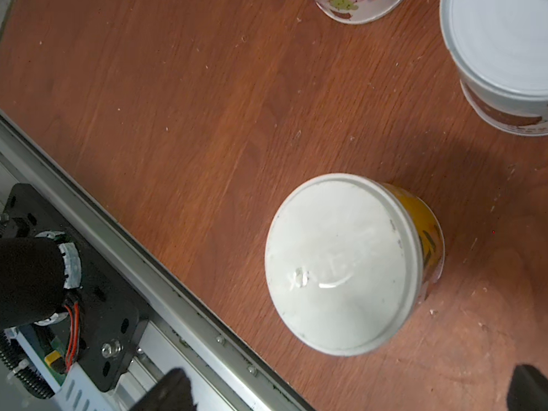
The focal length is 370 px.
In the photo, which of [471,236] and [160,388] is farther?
[471,236]

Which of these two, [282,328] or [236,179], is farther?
[236,179]

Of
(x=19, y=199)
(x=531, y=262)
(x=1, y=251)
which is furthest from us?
(x=19, y=199)

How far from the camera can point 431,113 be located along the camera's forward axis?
193 millimetres

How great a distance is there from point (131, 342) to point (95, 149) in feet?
0.520

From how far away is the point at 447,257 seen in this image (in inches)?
7.41

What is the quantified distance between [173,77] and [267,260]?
0.202 m

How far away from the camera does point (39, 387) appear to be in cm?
38.5

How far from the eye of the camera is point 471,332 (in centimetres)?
18.1

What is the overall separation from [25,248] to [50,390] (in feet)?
0.423

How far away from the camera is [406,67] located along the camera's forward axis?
202 millimetres

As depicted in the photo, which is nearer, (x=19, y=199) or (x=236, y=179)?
(x=236, y=179)

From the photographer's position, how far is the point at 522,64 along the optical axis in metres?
0.118

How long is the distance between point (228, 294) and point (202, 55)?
16.7 cm

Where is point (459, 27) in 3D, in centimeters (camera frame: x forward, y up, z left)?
(13.0, 6.5, -7.2)

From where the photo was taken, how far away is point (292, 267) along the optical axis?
0.509 feet

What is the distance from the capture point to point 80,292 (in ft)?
1.118

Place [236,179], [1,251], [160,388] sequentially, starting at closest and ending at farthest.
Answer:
[160,388] → [236,179] → [1,251]

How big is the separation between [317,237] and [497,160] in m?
0.106

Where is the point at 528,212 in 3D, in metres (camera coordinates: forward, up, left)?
(0.165, -0.004, -0.127)

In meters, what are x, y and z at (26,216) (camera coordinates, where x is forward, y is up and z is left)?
(0.387, -0.007, 0.213)

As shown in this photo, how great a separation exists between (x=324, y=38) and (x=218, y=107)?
3.68 inches

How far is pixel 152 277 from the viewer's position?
1.037 ft
